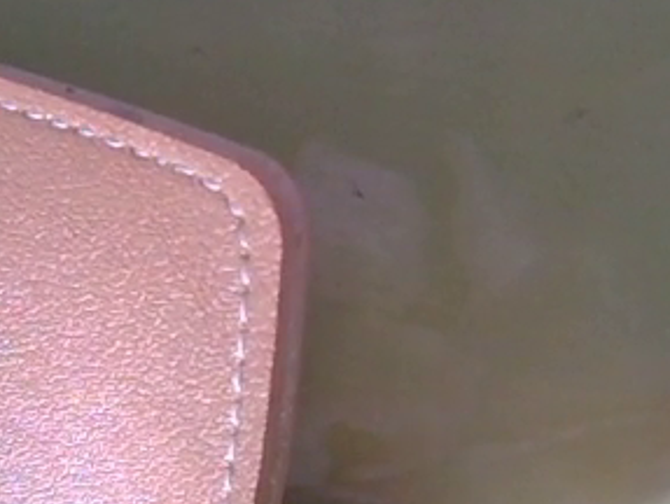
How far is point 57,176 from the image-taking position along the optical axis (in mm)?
81

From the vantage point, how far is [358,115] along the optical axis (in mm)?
84

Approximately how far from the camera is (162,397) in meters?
0.085

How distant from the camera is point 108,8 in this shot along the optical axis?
8.4 centimetres

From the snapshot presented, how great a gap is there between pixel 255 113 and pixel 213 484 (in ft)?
0.115

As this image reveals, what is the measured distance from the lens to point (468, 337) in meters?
0.089

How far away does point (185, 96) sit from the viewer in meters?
0.086

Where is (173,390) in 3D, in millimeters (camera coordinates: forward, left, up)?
(84, 15, -13)

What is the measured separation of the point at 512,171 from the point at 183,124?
3.0cm

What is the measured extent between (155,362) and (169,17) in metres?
0.031

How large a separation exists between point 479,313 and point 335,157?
21 millimetres

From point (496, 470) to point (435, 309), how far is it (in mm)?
19

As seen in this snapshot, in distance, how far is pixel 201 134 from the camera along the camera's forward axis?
0.083 meters

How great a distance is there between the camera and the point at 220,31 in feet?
0.273

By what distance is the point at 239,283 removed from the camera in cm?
8.0

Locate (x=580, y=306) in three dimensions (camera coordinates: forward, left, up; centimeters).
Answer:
(8.6, -2.4, -0.5)

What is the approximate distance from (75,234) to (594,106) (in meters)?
0.047

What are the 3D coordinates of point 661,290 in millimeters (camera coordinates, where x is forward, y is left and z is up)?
(84, -31, -4)
